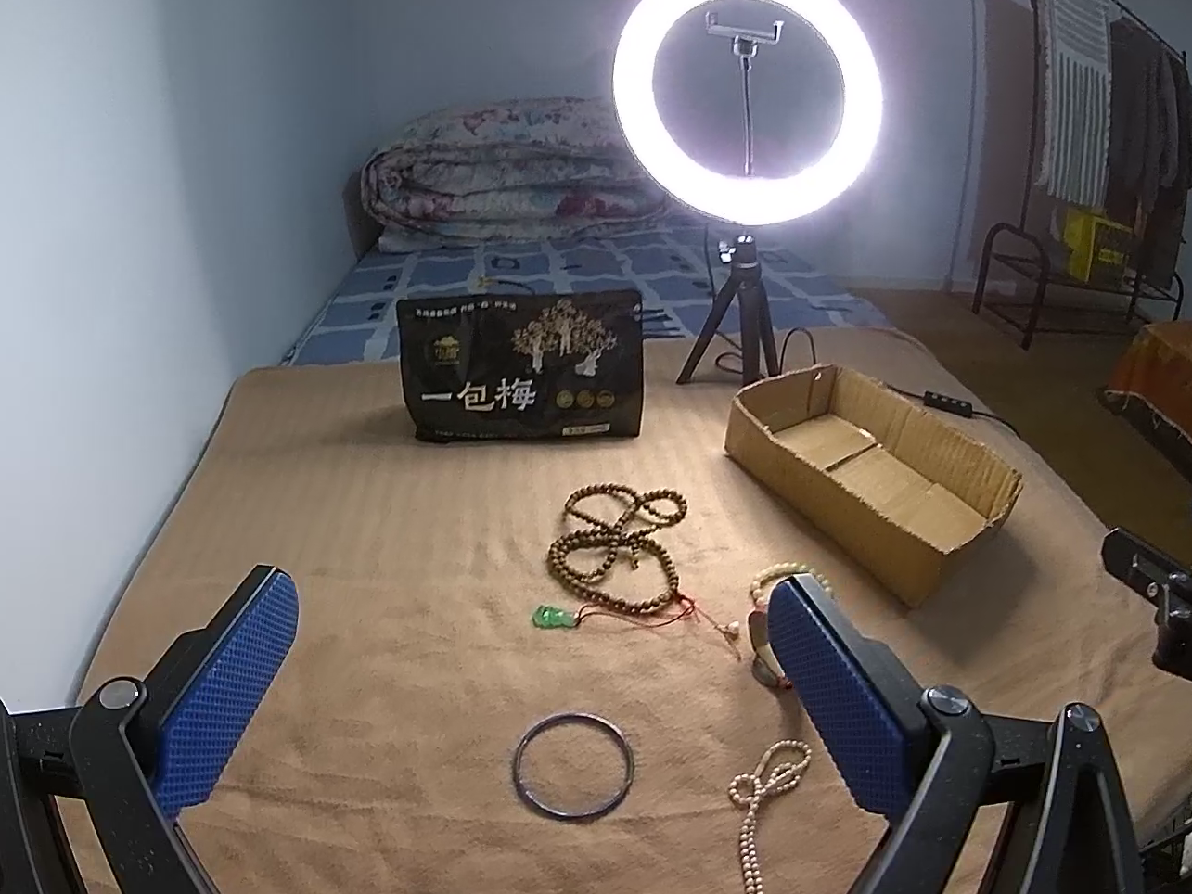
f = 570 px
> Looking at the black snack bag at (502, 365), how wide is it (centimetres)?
around 14.1 cm
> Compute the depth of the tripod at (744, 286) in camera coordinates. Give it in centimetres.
around 54.1 cm
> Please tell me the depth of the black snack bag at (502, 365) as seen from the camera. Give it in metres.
around 0.549 m
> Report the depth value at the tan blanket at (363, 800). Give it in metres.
around 0.265 m
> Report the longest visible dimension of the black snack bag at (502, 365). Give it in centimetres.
around 23.3 cm
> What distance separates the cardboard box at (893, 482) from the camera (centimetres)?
around 46.4 cm
